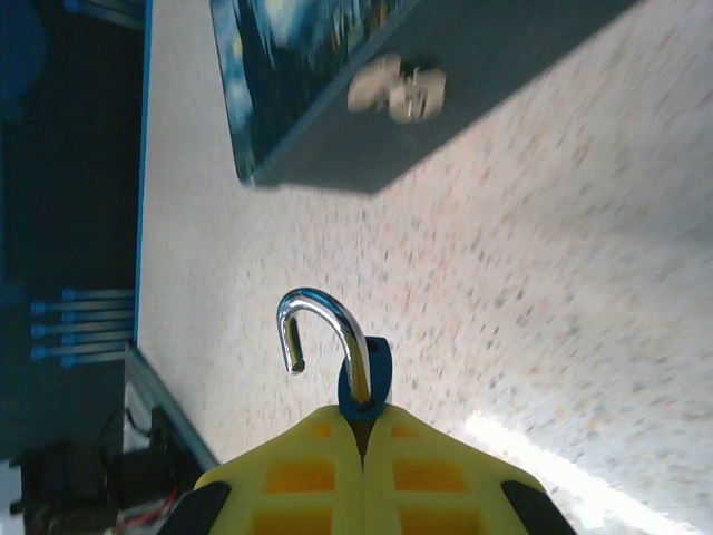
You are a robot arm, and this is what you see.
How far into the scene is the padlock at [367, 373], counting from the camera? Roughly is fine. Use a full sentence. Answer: The estimated depth of the padlock at [367, 373] from the camera is 3 inches.
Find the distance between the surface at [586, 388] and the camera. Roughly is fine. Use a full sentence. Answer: Seen from the camera, the surface at [586, 388] lies at a depth of 6 inches.
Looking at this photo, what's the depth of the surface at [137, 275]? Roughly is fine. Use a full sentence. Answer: Seen from the camera, the surface at [137, 275] lies at a depth of 28 inches.
